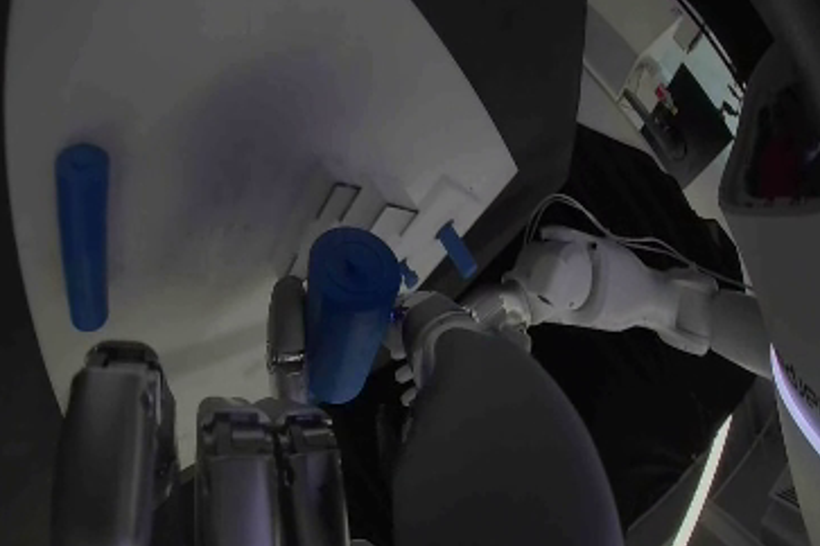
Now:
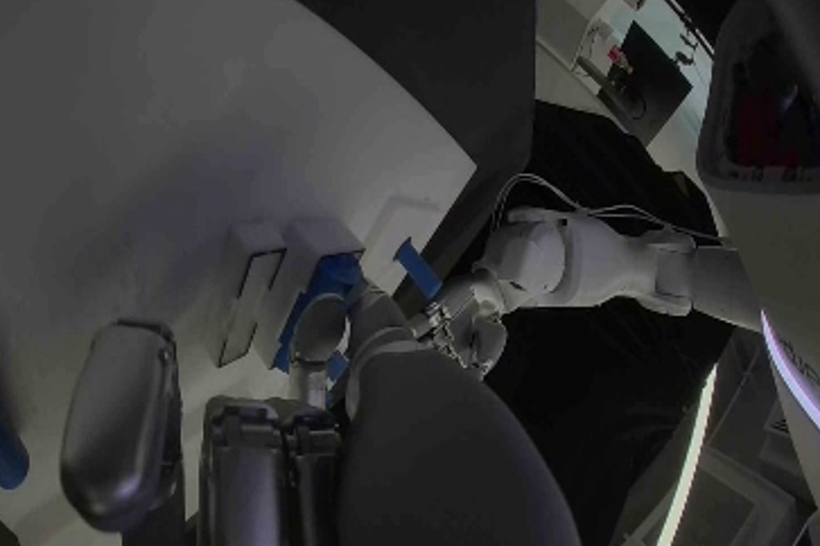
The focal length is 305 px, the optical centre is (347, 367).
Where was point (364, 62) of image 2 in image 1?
[440, 51]
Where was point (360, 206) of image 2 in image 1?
[416, 176]
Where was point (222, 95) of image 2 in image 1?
[338, 48]
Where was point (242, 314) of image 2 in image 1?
[313, 237]
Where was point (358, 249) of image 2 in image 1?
[413, 209]
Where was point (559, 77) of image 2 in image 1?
[604, 107]
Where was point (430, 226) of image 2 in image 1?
[471, 215]
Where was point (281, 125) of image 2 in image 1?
[372, 85]
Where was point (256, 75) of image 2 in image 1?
[364, 40]
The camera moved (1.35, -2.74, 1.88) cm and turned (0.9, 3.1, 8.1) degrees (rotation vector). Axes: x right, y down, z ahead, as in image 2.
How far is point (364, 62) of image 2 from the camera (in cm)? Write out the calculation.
In image 1: (440, 51)
Lens distortion: too large to triangulate
Estimated depth ≈ 9.1 cm
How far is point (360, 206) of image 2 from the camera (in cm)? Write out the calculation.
In image 1: (416, 176)
Lens distortion: too large to triangulate
Estimated depth ≈ 16.0 cm
